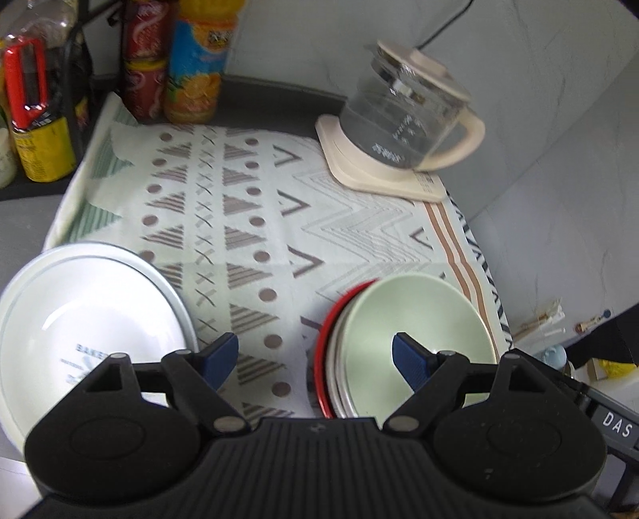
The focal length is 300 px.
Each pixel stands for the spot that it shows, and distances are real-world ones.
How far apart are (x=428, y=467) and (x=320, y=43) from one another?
49.8 centimetres

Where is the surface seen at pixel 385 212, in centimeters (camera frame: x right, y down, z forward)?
(9.8, -7.5, 40.5)

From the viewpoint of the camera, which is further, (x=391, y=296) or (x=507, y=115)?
(x=507, y=115)

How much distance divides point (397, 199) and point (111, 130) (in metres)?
0.406

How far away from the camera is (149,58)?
0.261 meters

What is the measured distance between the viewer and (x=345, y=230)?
0.361 metres

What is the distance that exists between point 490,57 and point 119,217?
671 mm

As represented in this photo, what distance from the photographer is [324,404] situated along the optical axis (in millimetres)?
177

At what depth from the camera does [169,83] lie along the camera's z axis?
0.297m

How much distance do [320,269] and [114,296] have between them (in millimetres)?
210

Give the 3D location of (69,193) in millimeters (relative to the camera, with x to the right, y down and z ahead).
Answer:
(-247, -72, 214)

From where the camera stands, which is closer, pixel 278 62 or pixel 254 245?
pixel 254 245

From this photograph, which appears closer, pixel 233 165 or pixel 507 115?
pixel 233 165

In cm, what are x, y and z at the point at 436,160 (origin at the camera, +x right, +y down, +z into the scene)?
(19.1, -16.9, 42.6)

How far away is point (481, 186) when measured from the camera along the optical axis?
0.834 m

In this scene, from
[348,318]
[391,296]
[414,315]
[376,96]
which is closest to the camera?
[348,318]

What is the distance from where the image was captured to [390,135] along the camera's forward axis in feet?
1.118

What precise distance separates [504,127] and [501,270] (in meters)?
0.530

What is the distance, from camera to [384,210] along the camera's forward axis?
40.7cm

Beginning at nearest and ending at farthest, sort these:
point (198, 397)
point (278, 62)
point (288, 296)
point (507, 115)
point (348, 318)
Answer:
point (198, 397) → point (348, 318) → point (288, 296) → point (278, 62) → point (507, 115)

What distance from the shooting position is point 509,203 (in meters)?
0.877

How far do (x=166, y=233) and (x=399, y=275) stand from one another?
8.82 inches

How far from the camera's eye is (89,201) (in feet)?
0.819
